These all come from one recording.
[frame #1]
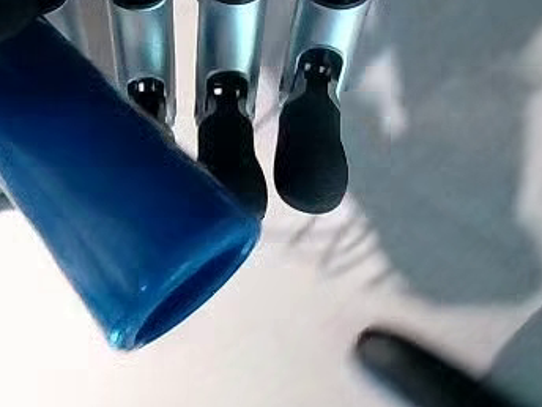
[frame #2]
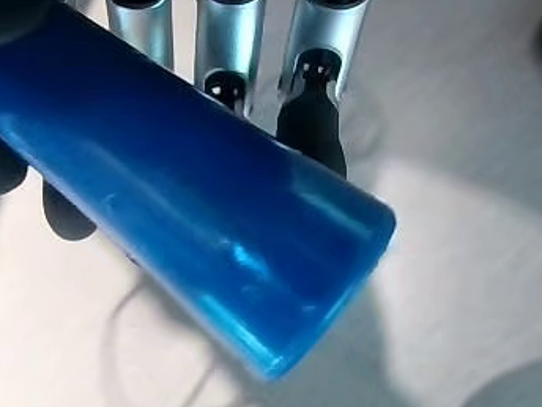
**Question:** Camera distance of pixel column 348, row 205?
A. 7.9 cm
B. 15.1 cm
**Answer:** A. 7.9 cm

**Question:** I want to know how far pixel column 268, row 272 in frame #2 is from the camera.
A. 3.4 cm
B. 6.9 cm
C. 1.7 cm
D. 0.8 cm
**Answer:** B. 6.9 cm

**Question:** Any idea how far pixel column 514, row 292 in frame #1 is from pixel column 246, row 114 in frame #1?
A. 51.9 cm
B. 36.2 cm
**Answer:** A. 51.9 cm

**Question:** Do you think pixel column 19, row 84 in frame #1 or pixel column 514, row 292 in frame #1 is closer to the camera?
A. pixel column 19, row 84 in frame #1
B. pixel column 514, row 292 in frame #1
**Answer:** A. pixel column 19, row 84 in frame #1

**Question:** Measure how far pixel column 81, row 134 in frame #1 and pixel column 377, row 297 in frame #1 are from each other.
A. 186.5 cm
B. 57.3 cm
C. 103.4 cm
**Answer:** B. 57.3 cm

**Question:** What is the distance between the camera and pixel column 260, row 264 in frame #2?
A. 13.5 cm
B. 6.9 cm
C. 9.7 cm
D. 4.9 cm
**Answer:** B. 6.9 cm

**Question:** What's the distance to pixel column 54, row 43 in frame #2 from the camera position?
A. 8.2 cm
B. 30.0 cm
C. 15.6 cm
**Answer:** A. 8.2 cm

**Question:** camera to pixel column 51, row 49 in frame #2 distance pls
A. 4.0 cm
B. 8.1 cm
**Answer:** B. 8.1 cm

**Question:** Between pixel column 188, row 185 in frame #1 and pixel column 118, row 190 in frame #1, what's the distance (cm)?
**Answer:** 1.1 cm.

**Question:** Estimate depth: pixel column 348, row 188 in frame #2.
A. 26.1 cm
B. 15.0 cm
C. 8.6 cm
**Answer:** C. 8.6 cm

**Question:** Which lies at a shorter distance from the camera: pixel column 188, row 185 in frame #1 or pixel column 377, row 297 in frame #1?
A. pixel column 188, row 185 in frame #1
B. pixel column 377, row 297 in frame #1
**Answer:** A. pixel column 188, row 185 in frame #1

